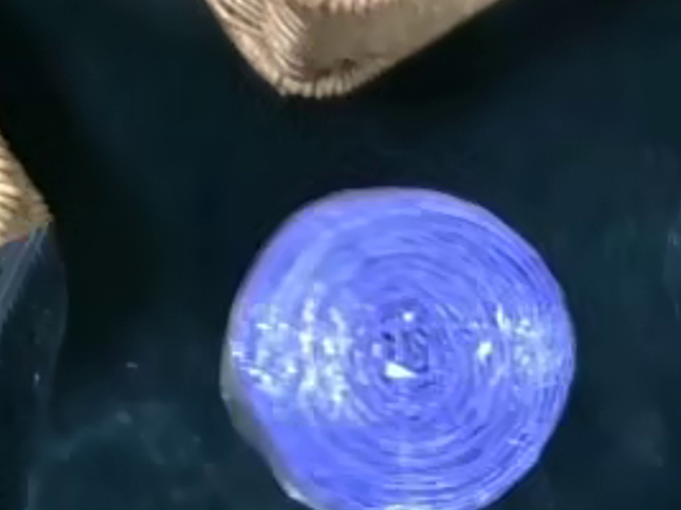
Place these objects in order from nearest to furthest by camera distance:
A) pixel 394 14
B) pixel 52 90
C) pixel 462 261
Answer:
1. pixel 462 261
2. pixel 394 14
3. pixel 52 90

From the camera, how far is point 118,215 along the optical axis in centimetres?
25.8

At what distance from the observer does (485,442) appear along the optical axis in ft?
0.490

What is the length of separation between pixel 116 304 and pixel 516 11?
0.171 metres

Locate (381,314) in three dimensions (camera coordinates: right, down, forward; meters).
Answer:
(0.007, 0.011, 0.149)

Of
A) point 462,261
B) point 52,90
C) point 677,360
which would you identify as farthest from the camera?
point 677,360

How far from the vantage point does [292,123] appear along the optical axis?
0.895 feet

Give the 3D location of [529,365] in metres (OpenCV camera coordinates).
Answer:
(0.034, 0.020, 0.153)

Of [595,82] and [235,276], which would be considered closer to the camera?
[235,276]

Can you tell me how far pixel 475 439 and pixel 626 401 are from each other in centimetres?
14.5

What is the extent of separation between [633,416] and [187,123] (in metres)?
0.175

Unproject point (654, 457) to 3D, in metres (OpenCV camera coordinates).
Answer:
(0.102, 0.066, 0.273)

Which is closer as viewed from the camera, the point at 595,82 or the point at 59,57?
the point at 59,57

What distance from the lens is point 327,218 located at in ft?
0.506

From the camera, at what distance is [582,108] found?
292 mm

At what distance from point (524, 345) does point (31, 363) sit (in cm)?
8.8

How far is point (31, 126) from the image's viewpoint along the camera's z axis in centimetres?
25.7

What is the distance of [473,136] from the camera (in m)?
0.283

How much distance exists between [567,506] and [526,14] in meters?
0.168

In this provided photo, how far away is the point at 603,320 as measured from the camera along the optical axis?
279 mm

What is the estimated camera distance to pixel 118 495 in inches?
9.58

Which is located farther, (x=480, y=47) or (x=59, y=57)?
(x=480, y=47)
